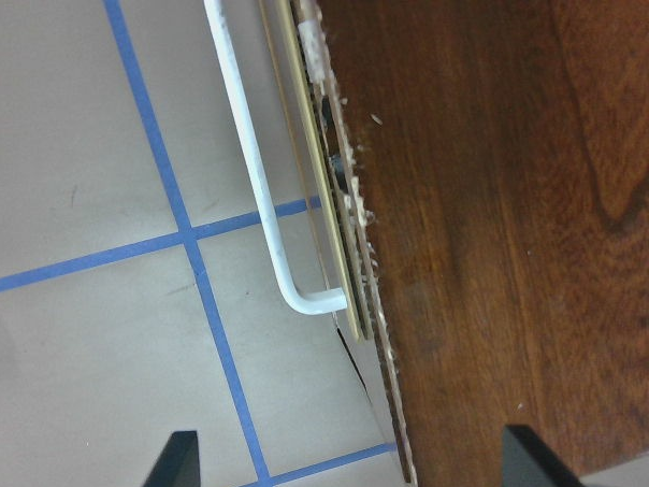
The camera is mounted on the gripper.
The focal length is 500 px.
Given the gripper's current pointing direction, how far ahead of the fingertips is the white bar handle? 9.0 cm
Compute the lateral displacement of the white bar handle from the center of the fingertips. 0.5 cm left
